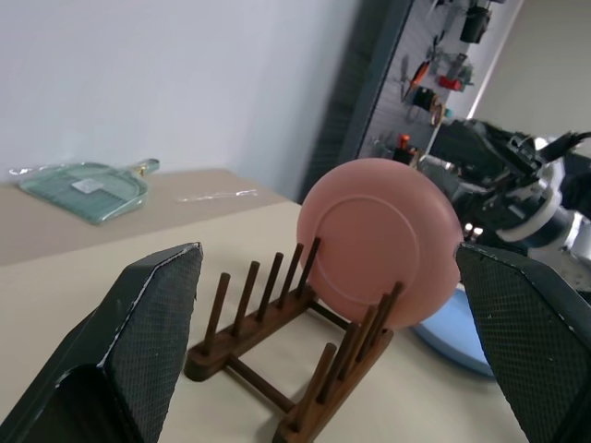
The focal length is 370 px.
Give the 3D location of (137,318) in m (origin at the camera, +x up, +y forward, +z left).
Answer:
(-0.017, 0.065, 0.029)

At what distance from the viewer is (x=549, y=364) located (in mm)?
66

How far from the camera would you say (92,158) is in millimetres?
600

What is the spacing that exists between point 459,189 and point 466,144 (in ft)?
0.142

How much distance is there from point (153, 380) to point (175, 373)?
0.044 ft

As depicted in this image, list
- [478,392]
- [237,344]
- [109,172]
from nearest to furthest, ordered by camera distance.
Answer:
[237,344] < [478,392] < [109,172]

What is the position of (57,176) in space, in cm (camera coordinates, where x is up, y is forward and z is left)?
(6.8, 52.7, 34.8)

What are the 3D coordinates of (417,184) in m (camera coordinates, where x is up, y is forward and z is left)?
(0.037, 0.341, -0.114)

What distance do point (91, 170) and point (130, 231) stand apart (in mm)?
159

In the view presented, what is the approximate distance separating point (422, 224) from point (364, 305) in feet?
0.348

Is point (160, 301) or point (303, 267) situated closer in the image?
point (160, 301)

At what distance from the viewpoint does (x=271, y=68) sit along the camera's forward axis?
2.890 feet

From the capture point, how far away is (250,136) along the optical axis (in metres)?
0.935

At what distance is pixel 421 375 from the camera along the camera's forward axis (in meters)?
0.388

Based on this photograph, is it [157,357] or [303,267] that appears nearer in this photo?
[157,357]

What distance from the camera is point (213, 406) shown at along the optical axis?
0.899ft

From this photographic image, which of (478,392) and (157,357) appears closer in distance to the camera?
(157,357)

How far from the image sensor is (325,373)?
27.0 cm

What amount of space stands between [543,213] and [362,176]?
0.169 metres

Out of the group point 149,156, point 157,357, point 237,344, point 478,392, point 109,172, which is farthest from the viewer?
point 149,156

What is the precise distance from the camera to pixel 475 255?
3.66 inches

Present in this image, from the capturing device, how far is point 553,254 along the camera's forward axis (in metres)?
0.346

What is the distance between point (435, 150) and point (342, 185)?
98 millimetres
